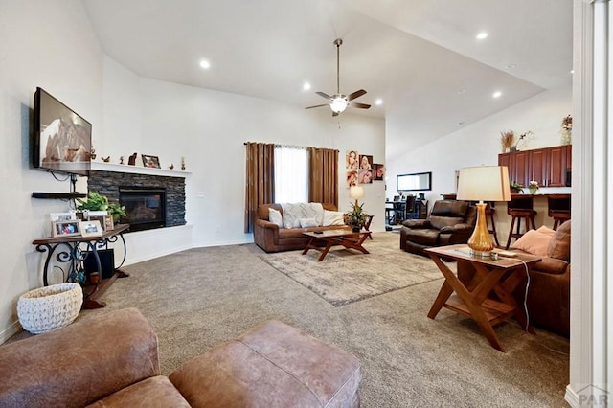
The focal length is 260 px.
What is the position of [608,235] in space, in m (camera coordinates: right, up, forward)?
(1.44, -0.15, 1.22)

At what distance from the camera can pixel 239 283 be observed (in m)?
3.18

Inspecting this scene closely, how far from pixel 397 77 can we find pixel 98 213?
5.42 meters

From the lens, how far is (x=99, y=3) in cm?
323

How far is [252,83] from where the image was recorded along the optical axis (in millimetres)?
5203

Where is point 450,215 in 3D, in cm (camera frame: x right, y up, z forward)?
(271, -22, 480)

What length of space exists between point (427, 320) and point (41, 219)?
3.70 m

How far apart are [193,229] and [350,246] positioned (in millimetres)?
3250

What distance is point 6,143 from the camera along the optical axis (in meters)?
2.01

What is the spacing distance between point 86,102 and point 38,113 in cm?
162

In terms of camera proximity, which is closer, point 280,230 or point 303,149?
point 280,230

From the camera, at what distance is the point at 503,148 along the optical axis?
24.2 ft

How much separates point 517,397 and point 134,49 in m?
5.83

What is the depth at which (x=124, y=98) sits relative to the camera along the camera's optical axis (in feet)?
14.8

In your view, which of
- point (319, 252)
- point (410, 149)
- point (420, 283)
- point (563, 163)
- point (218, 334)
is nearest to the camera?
point (218, 334)

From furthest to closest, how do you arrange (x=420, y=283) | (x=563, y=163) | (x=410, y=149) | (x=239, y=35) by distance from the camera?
1. (x=410, y=149)
2. (x=563, y=163)
3. (x=239, y=35)
4. (x=420, y=283)

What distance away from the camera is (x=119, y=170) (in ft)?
13.3

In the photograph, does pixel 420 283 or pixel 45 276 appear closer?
pixel 45 276

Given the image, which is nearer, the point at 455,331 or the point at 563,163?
the point at 455,331

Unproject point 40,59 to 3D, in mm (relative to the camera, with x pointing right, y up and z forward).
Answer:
(-2544, 1380, 2447)

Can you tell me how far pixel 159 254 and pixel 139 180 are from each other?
1.33 m

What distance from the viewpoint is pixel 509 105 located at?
7090mm

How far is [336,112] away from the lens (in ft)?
14.5
